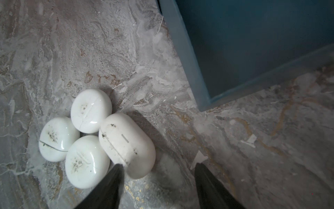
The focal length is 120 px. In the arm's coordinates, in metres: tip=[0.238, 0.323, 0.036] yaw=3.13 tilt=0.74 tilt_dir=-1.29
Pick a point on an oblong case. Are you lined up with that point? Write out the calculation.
Oblong case: pixel (126, 143)
Going straight down, the gripper lands at: (167, 162)
Error right in the image: about -0.032 m
Error up in the image: about 0.019 m
Image right, in the arm's axes = (cos(yaw), sin(yaw)) = (cos(3.13), sin(3.13)) = (-1.000, 0.012)
Image up, in the arm's axes = (-sin(yaw), cos(yaw)) = (-0.012, -1.000)
Move = error right * image right + error up * image up = -0.032 * (-1.000, 0.012) + 0.019 * (-0.012, -1.000) = (0.032, -0.019) m
Target = tip + move = (0.238, 0.323) + (0.032, -0.019) = (0.270, 0.304) m
Distance to move = sqrt(0.032^2 + (-0.019)^2) = 0.037 m
Lined up (within 0.02 m)? 0.037 >= 0.02, so no
